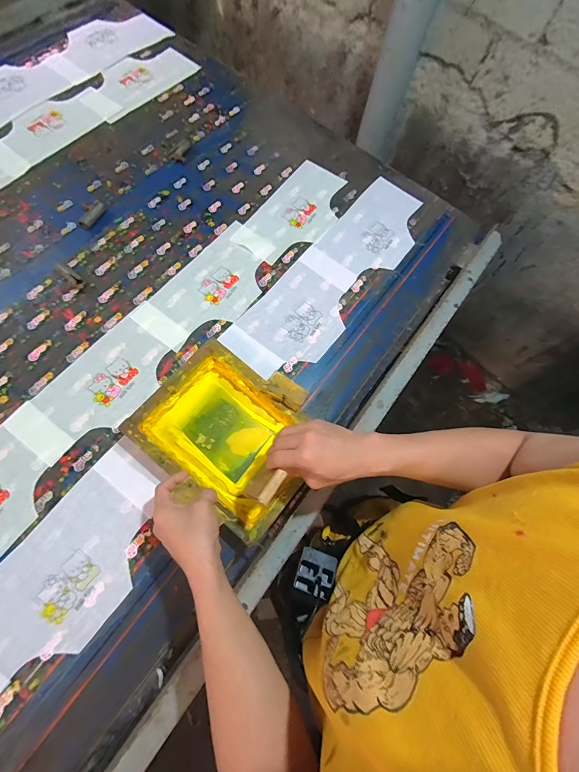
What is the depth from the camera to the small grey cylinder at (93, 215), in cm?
66.1
